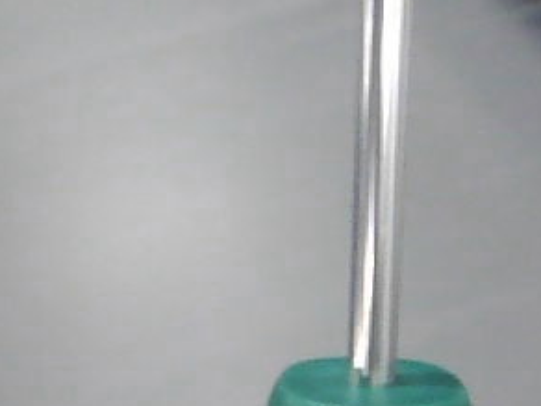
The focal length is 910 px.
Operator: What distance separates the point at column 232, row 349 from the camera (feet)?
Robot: 5.1 ft
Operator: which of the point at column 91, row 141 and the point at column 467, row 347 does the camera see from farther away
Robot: The point at column 91, row 141
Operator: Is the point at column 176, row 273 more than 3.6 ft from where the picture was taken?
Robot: Yes
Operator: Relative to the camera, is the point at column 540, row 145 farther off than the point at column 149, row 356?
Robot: Yes
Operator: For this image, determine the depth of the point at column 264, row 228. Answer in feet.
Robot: 5.7 ft
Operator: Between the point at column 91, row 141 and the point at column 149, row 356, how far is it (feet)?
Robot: 1.9 ft
